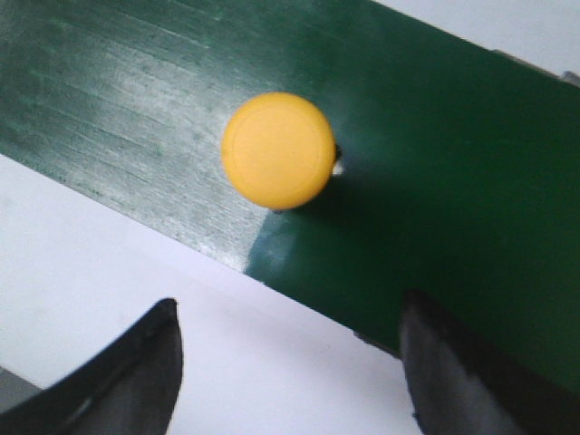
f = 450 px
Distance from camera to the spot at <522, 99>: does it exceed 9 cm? yes
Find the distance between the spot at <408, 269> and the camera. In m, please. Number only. 0.217
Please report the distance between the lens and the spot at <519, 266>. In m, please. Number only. 0.213
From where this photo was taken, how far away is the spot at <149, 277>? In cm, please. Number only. 30.0
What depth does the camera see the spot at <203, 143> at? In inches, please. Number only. 8.8
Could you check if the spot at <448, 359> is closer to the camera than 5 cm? no
